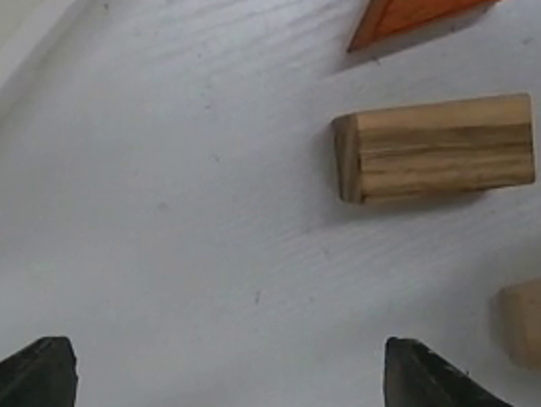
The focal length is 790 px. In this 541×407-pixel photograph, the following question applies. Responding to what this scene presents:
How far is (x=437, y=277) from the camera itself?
0.944 ft

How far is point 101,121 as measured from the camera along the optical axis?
0.869 ft

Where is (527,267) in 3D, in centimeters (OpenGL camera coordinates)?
(9.6, -2.4, -29.4)

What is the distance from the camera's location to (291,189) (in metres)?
0.28

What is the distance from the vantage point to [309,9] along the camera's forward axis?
0.902 feet

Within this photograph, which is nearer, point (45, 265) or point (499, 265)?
point (45, 265)

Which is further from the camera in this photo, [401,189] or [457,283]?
[457,283]

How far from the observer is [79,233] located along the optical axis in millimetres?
265

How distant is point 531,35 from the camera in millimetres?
289

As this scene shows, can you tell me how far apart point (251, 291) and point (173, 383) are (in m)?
0.04

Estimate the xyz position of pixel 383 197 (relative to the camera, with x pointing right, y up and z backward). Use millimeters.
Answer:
(36, 2, -254)

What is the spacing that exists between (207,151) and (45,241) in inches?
2.48

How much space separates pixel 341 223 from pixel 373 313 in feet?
0.12

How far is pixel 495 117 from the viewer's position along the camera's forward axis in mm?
258

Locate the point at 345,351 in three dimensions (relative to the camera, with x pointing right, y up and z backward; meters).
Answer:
(0.027, -0.054, -0.283)

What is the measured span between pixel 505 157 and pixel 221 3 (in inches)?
4.23

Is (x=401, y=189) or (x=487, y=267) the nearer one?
(x=401, y=189)

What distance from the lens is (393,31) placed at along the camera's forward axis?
0.826 ft

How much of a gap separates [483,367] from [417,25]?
12.8 centimetres

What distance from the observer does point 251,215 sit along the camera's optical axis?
275mm

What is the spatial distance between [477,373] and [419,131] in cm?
10.0
